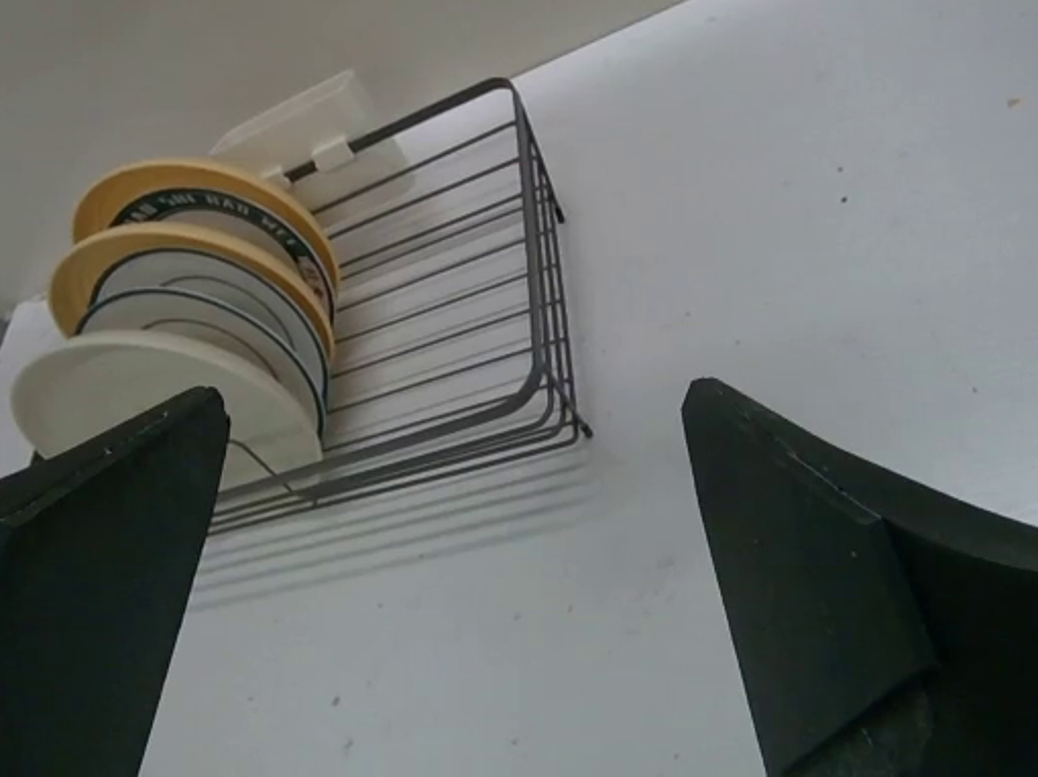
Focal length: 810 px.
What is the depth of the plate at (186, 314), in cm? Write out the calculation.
Real size: about 16.0 cm
Edges: (104, 299), (319, 386)
Size in pixels = sqrt((319 - 104)^2 + (386 - 299)^2) = 232 px
Depth = focal length * real size / size in pixels = 810 * 16.0 / 232 = 55.9 cm
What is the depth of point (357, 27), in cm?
67.1
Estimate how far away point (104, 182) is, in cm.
54.3
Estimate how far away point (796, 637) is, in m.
0.097
